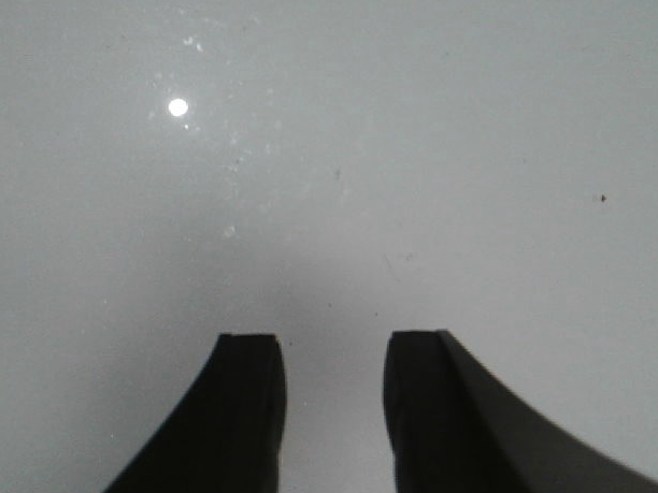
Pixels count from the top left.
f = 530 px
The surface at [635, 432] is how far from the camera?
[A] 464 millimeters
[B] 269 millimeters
[B] 269 millimeters

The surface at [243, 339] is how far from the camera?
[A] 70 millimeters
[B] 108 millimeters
[B] 108 millimeters

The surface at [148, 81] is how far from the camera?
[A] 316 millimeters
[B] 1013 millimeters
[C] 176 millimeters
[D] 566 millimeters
[A] 316 millimeters

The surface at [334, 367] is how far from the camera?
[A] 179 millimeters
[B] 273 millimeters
[B] 273 millimeters

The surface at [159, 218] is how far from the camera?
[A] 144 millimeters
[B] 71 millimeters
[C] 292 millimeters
[C] 292 millimeters

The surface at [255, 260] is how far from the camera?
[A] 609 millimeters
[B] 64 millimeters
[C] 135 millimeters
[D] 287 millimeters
[D] 287 millimeters

